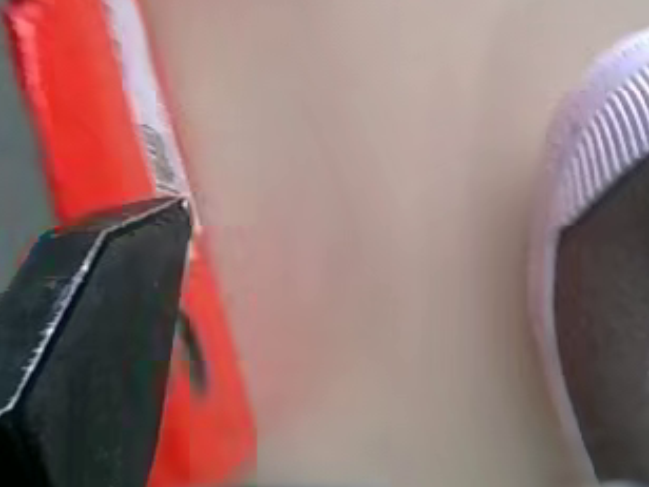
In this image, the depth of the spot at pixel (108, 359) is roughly 7.6 cm.
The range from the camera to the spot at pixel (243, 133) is 19.3 cm.
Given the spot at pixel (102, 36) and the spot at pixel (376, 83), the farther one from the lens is the spot at pixel (376, 83).
